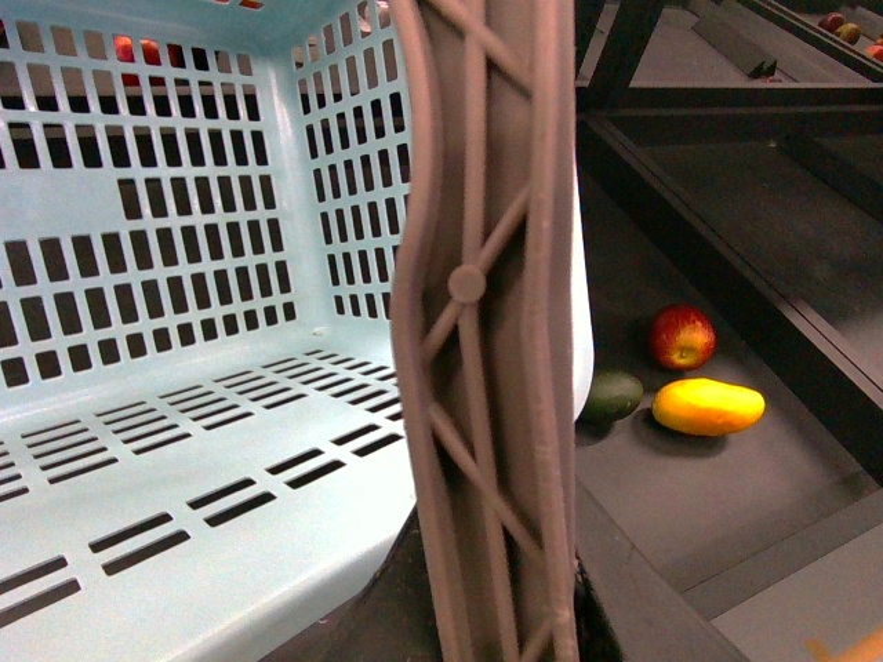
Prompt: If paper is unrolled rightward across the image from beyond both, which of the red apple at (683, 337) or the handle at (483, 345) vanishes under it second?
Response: The red apple.

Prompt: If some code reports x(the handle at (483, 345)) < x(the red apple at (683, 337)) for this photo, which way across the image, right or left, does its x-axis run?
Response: Right.

